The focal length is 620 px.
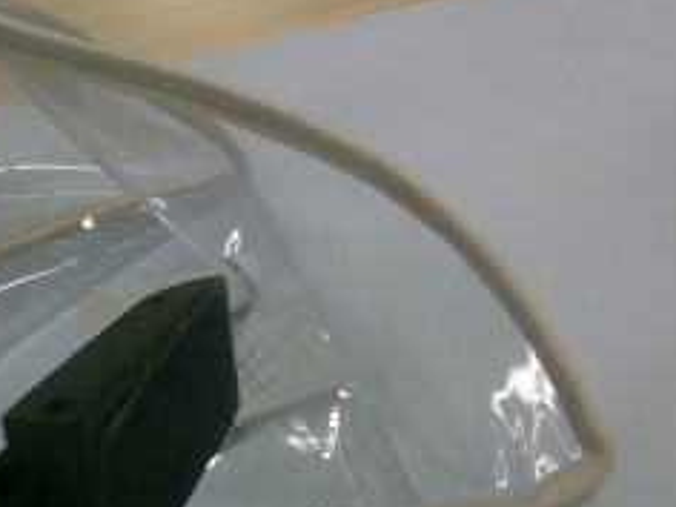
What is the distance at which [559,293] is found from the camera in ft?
1.205

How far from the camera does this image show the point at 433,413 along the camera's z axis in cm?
32.7

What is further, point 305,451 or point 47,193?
point 47,193

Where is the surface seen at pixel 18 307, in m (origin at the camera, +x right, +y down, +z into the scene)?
(-0.149, 0.026, 0.319)

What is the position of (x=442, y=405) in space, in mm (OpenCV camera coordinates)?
(57, 82, 329)

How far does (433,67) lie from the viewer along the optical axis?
1.384 feet

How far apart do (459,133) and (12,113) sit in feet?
0.836

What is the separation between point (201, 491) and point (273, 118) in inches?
7.99

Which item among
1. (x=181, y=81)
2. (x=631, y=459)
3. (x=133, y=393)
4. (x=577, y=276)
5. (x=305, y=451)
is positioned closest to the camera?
(x=133, y=393)

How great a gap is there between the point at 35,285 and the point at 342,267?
15.0cm

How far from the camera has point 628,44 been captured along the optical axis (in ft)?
1.529

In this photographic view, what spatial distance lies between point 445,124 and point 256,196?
0.442 ft

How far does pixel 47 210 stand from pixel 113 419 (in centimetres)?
30.0

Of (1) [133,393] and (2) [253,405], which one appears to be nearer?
(1) [133,393]

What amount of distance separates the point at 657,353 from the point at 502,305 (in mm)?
109

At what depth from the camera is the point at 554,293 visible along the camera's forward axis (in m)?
0.367

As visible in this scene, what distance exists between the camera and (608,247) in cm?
38.7

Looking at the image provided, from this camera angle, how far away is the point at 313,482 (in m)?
0.303

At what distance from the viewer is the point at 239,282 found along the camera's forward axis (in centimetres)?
34.0

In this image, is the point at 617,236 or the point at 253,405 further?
the point at 617,236

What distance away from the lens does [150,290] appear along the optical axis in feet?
1.085

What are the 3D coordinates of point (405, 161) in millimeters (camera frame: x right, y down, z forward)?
(43, -57, 388)

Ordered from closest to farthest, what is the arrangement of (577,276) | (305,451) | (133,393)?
(133,393) → (305,451) → (577,276)
